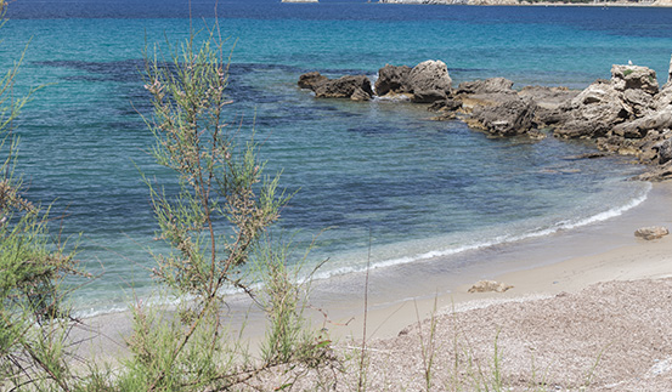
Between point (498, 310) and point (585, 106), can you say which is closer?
point (498, 310)

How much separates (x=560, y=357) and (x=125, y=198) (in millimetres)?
11773

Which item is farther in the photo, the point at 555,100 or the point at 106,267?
the point at 555,100

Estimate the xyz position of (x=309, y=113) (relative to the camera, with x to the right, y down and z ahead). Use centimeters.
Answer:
(-120, -371, 3014)

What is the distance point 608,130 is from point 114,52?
137ft

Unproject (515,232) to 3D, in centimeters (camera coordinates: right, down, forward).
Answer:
(389, 79, 1460)

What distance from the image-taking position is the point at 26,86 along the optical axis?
34.1 metres

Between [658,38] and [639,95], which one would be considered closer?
[639,95]

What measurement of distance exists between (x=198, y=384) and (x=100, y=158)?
56.8ft

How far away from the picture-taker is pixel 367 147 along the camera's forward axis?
78.1ft

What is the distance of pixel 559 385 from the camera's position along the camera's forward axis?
6767mm

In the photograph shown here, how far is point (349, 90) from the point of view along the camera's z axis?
115 feet

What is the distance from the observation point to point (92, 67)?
43.7 metres

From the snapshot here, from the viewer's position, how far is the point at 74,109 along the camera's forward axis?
2860 cm

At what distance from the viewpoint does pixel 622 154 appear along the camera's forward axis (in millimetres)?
22928

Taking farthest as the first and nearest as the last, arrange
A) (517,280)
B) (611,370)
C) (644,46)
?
(644,46) > (517,280) > (611,370)

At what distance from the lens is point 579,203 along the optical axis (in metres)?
17.0

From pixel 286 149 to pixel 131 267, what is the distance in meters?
11.5

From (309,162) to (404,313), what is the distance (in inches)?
443

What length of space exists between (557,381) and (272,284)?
11.0 ft

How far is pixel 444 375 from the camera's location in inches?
277

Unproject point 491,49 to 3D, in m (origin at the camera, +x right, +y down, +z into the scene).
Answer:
(14.46, -13.68, 62.61)

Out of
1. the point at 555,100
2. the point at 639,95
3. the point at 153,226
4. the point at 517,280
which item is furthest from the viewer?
the point at 555,100
